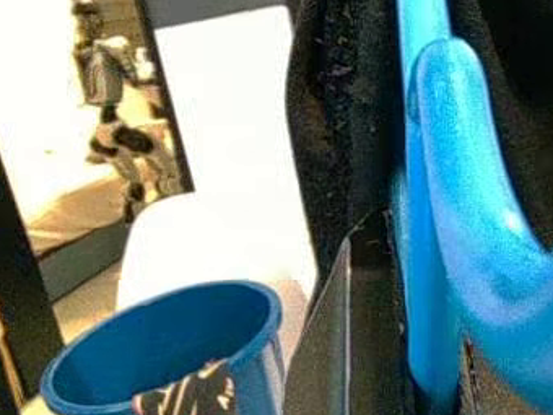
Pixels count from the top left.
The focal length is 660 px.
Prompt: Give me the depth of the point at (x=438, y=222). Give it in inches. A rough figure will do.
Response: Approximately 2 in.

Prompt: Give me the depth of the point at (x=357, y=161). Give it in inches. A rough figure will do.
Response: Approximately 4 in.

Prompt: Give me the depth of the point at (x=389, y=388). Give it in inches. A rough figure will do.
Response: Approximately 3 in.

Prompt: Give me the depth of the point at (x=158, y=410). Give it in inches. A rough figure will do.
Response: Approximately 27 in.

